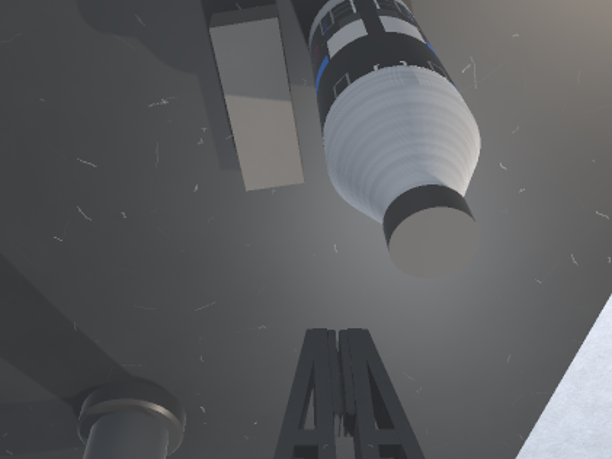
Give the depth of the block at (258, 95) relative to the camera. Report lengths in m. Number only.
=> 0.344
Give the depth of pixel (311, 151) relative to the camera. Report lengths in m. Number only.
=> 0.396
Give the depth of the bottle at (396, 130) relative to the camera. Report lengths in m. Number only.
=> 0.222
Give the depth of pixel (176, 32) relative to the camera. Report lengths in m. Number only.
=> 0.344
